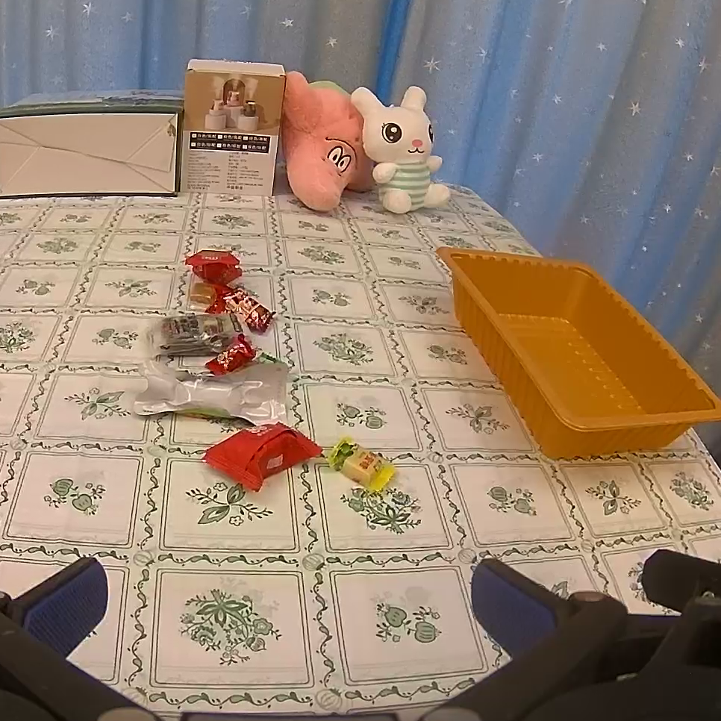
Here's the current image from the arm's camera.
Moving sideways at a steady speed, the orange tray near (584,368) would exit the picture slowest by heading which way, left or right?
left
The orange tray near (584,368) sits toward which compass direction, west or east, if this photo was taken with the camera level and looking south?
west
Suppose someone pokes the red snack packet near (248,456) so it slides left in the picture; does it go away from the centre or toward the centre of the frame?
away from the centre
